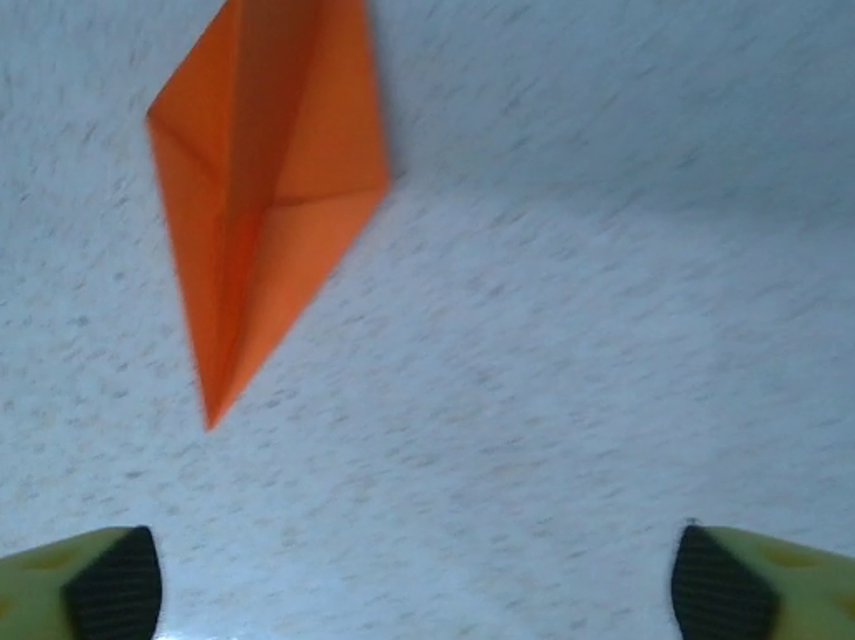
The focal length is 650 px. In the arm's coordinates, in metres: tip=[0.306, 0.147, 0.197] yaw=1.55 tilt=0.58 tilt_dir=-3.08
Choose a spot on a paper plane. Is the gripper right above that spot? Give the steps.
Paper plane: pixel (263, 181)
Going straight down, the gripper lands at: (439, 451)
Offset right in the picture: about -0.073 m
Offset up in the picture: about 0.116 m
Picture right, in the arm's axes = (cos(yaw), sin(yaw)) = (cos(1.55), sin(1.55)) = (0.021, 1.000)
Picture up, in the arm's axes = (-sin(yaw), cos(yaw)) = (-1.000, 0.021)
Move = offset right * picture right + offset up * picture up = -0.073 * (0.021, 1.000) + 0.116 * (-1.000, 0.021) = (-0.118, -0.071) m
New position = tip + move = (0.306, 0.147) + (-0.118, -0.071) = (0.188, 0.076) m
Length of the move = sqrt((-0.118)^2 + (-0.071)^2) = 0.138 m
Lined up (within 0.02 m)? 0.138 >= 0.02, so no
